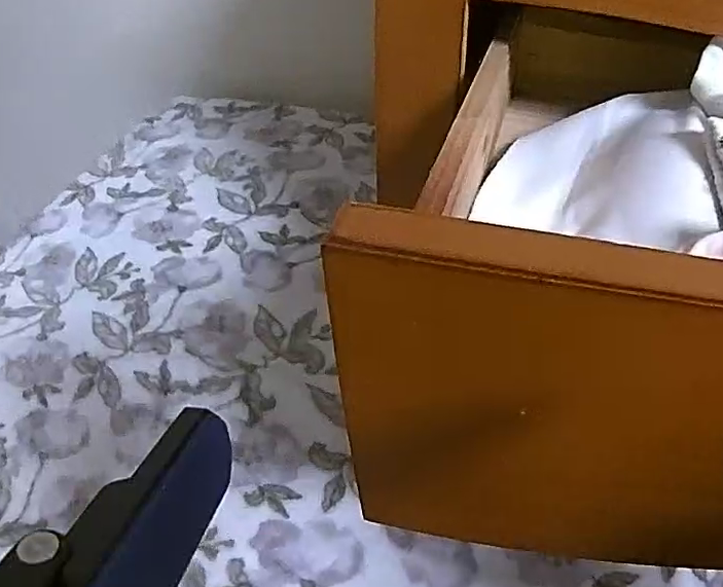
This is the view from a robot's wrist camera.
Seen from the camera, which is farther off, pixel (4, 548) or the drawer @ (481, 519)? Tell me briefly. The farther one is pixel (4, 548).
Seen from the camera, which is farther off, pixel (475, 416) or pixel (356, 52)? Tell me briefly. The farther one is pixel (356, 52).
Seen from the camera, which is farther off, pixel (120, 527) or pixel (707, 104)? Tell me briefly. The farther one is pixel (707, 104).
